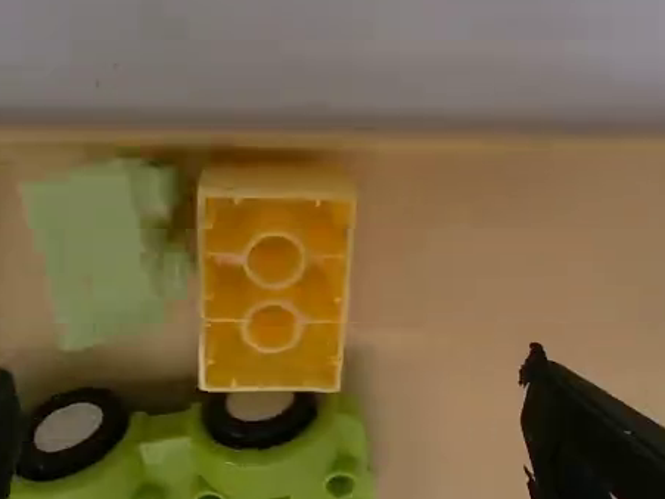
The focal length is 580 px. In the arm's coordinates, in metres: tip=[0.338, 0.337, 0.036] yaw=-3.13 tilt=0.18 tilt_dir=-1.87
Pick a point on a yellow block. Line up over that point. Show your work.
Yellow block: at (273, 278)
Spot straight below the gripper: (264, 302)
Gap right in the picture ≈ 0.002 m
Gap up in the picture ≈ 0.006 m
Picture right, in the arm's axes = (cos(yaw), sin(yaw)) = (cos(-3.13), sin(-3.13)) = (-1.000, -0.012)
Picture up, in the arm's axes = (-sin(yaw), cos(yaw)) = (0.012, -1.000)
Move = gap right × picture right + gap up × picture up = 0.002 × (-1.000, -0.012) + 0.006 × (0.012, -1.000) = (-0.002, -0.006) m
Target = tip + move = (0.338, 0.337) + (-0.002, -0.006) = (0.336, 0.331) m
Distance to move = √((-0.002)² + (-0.006)²) = 0.006 m
Lined up before the move (within 0.02 m)? 0.006 < 0.02, so yes
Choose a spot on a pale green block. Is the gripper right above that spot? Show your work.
Pale green block: at (98, 248)
Spot straight below the gripper: (264, 302)
Gap right in the picture ≈ -0.037 m
Gap up in the picture ≈ 0.010 m
Picture right, in the arm's axes = (cos(yaw), sin(yaw)) = (cos(-3.13), sin(-3.13)) = (-1.000, -0.012)
Picture up, in the arm's axes = (-sin(yaw), cos(yaw)) = (0.012, -1.000)
Move = gap right × picture right + gap up × picture up = -0.037 × (-1.000, -0.012) + 0.010 × (0.012, -1.000) = (0.037, -0.010) m
Target = tip + move = (0.338, 0.337) + (0.037, -0.010) = (0.375, 0.327) m
Distance to move = √(0.037² + (-0.010)²) = 0.038 m
Lined up (within 0.02 m)? 0.038 ≥ 0.02, so no
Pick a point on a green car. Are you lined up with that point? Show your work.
Green car: at (216, 483)
Spot straight below the gripper: (264, 302)
Gap right in the picture ≈ -0.012 m
Gap up in the picture ≈ -0.047 m
Picture right, in the arm's axes = (cos(yaw), sin(yaw)) = (cos(-3.13), sin(-3.13)) = (-1.000, -0.012)
Picture up, in the arm's axes = (-sin(yaw), cos(yaw)) = (0.012, -1.000)
Move = gap right × picture right + gap up × picture up = -0.012 × (-1.000, -0.012) + (-0.047) × (0.012, -1.000) = (0.011, 0.047) m
Target = tip + move = (0.338, 0.337) + (0.011, 0.047) = (0.349, 0.384) m
Distance to move = √(0.011² + 0.047²) = 0.048 m
Lined up (within 0.02 m)? 0.048 ≥ 0.02, so no
